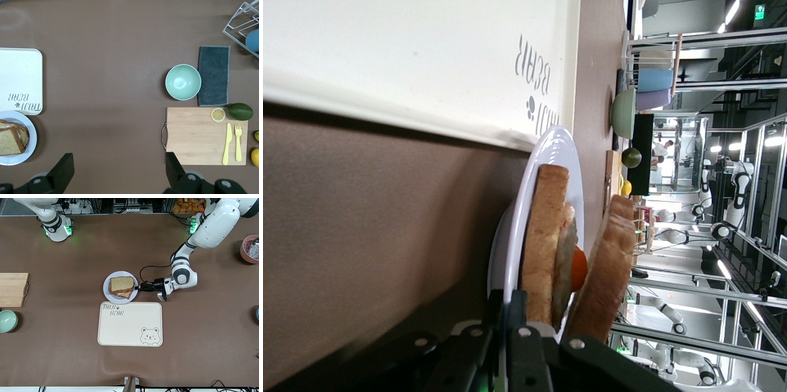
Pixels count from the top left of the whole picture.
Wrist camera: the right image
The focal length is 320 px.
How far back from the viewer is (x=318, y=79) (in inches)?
3.55

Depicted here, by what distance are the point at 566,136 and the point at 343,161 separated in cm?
16.7

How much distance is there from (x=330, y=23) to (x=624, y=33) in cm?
110.7

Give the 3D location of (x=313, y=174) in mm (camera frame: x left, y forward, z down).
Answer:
(63, 92, -7)

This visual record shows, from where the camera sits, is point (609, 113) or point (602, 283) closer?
point (602, 283)

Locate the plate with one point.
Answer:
(537, 172)

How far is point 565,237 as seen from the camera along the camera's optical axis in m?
0.206

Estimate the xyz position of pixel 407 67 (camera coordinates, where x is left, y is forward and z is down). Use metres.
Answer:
(0.047, 0.124, -0.052)

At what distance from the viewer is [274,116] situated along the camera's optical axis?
0.267 feet

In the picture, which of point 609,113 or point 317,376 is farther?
point 609,113

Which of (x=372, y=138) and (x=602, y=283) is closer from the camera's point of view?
(x=372, y=138)

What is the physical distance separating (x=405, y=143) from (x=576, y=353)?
0.101m

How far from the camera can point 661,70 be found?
3.362 ft

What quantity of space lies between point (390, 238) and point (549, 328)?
74 millimetres

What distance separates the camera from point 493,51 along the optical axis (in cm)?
19.0

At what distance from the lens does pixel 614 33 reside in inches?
30.92

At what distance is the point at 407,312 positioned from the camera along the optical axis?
0.442 feet

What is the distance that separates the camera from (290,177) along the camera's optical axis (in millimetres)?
86
